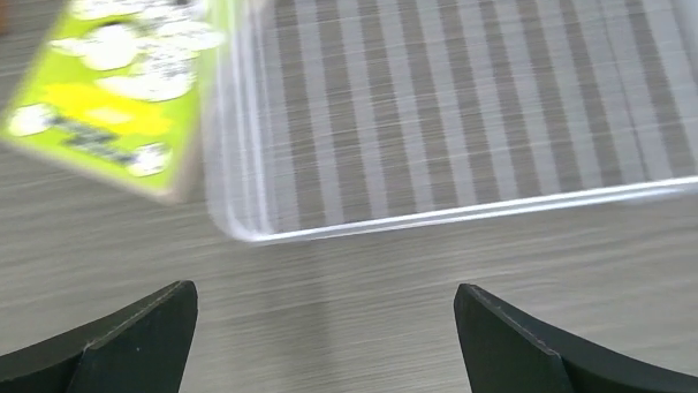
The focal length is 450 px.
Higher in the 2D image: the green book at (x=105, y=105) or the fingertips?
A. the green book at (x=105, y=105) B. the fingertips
A
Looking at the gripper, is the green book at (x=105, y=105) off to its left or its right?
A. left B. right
A
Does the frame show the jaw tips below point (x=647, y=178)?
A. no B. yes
B
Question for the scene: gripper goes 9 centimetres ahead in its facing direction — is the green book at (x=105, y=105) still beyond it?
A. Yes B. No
A
